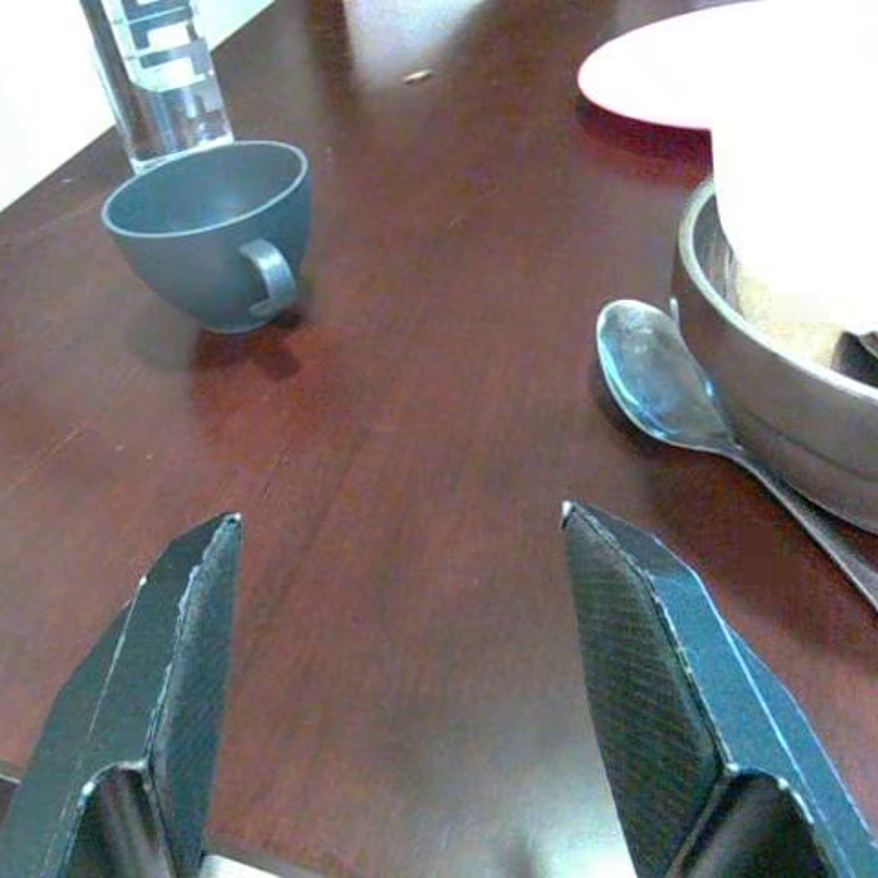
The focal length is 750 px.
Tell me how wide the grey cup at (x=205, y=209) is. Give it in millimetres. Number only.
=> 82
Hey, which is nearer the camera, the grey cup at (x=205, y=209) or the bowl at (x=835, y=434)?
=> bowl
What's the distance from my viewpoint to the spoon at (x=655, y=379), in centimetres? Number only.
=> 25.9
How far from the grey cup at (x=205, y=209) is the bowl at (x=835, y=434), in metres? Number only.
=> 0.301
